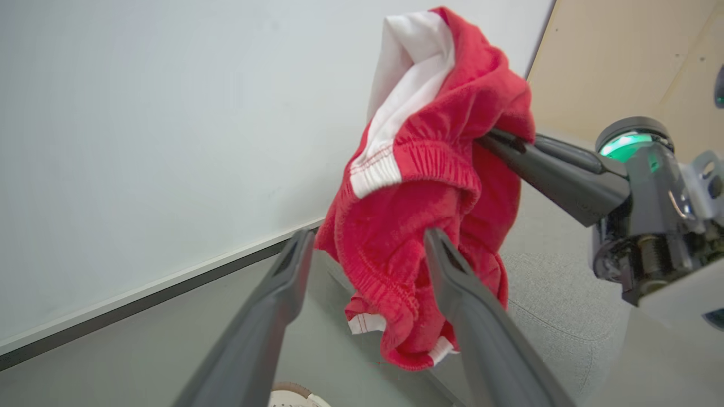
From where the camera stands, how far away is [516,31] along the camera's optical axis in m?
1.176

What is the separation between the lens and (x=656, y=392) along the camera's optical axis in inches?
22.41

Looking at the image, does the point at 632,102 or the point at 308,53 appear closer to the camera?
the point at 308,53

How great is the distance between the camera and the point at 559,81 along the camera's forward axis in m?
1.257

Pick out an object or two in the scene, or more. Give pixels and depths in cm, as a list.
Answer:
- garment [419,170]: 12.2 cm

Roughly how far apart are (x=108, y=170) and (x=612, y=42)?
1703 mm

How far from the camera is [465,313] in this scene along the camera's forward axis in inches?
2.80

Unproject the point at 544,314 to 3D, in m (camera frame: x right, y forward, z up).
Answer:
(0.251, 0.375, -0.137)

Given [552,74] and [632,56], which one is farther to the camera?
[552,74]

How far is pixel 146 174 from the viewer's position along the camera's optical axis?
529 mm

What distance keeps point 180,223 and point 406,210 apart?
25.43 inches

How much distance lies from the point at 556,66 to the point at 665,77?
1.372 ft

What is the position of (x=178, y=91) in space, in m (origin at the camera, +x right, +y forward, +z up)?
(-0.344, 0.503, 0.231)

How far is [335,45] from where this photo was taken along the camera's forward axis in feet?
2.204

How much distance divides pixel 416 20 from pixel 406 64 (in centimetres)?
1.9

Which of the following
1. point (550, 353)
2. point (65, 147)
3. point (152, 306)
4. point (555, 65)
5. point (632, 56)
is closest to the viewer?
point (550, 353)

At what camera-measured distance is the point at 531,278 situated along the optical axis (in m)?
0.407

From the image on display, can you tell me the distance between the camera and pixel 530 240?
18.28 inches
